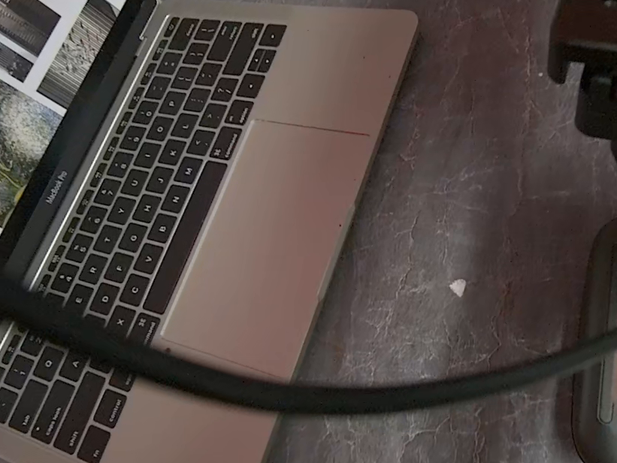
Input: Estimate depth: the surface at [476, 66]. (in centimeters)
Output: ~29.9 centimeters.
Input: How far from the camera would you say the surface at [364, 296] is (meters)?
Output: ~0.273 meters.
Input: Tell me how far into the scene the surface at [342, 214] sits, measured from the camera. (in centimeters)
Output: ~29.1 centimeters.
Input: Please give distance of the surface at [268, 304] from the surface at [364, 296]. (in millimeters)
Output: ~53 millimeters.
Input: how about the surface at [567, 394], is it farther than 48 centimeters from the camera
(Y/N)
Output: N.
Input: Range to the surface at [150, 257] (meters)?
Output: ~0.344 meters.
